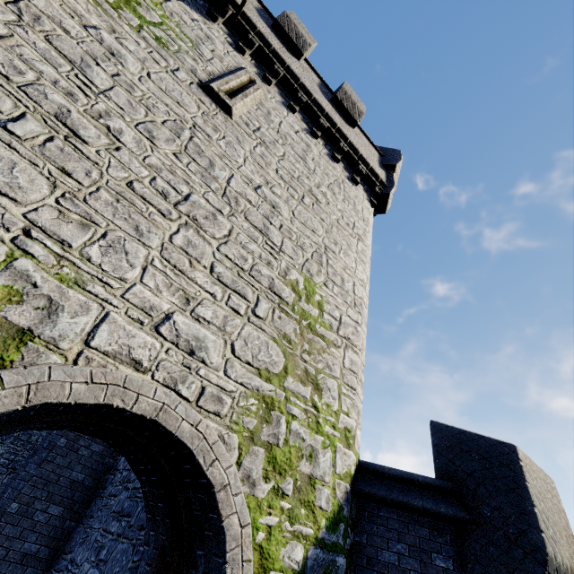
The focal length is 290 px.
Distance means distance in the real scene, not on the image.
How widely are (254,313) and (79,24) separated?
5.18 meters

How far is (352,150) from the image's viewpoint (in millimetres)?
10070

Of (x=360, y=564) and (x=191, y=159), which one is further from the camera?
(x=191, y=159)

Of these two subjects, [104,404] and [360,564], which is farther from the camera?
[360,564]

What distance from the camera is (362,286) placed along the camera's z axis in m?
6.96

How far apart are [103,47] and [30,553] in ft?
35.7

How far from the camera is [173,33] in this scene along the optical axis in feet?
20.1

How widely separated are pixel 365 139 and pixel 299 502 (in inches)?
486

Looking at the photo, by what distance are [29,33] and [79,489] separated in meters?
9.98

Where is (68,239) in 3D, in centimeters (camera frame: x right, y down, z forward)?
(-229, -50, 301)

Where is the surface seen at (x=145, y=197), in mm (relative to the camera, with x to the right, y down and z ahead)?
(-1904, -1203, 3869)

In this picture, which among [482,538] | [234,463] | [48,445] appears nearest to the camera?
[234,463]

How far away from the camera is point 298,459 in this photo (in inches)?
146

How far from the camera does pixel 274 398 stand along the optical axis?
3.88 metres

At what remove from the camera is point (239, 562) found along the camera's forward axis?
2.68m

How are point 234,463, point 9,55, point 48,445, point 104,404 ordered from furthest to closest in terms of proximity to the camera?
1. point 48,445
2. point 9,55
3. point 234,463
4. point 104,404

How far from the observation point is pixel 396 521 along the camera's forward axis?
4078 millimetres

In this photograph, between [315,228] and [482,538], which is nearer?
[482,538]

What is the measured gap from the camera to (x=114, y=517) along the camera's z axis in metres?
5.95

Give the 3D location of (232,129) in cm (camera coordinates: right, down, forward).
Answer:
(-115, -332, 606)

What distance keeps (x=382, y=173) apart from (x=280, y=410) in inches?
405

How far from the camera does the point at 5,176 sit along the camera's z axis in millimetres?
2867

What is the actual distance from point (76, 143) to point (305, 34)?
10330 millimetres
